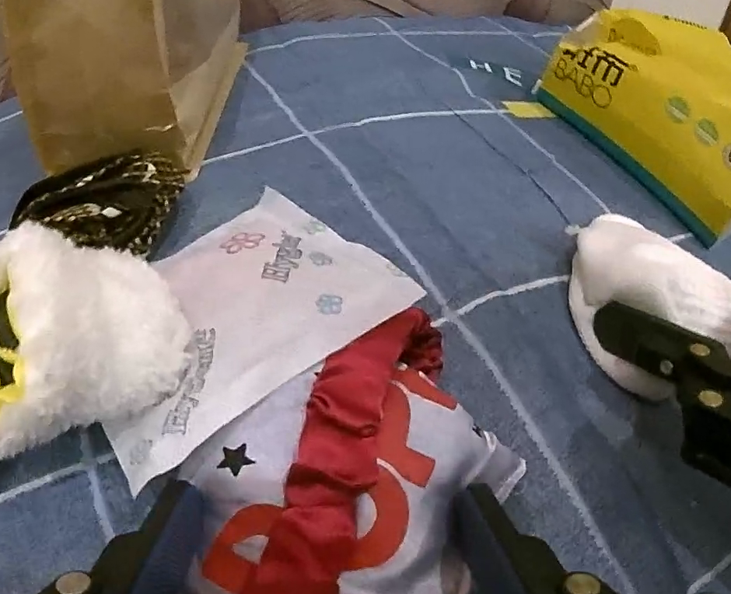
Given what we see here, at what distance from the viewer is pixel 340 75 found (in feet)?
0.90

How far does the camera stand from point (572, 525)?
11.9 cm

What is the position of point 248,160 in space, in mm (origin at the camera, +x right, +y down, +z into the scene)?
(-52, -64, 208)

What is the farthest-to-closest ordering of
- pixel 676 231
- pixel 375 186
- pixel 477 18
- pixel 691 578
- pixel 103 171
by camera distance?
pixel 477 18, pixel 676 231, pixel 375 186, pixel 103 171, pixel 691 578

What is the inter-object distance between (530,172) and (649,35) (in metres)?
0.14

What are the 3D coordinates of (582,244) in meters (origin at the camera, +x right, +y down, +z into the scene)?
(0.084, -0.022, 0.172)

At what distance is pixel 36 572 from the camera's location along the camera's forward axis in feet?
0.29

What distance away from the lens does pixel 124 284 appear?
0.358 feet

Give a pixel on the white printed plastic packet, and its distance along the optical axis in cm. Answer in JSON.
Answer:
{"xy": [259, 337], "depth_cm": 12.6}

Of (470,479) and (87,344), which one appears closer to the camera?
(87,344)

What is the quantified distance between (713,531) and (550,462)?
0.242 ft

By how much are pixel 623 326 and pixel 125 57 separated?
19.8cm

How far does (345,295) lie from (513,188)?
124mm

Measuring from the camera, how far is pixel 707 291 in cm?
14.1

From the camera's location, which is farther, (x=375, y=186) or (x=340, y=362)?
(x=375, y=186)

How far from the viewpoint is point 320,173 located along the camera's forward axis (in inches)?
8.09

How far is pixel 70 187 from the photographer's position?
154 mm

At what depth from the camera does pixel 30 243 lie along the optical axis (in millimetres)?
92

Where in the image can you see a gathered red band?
[329,571]
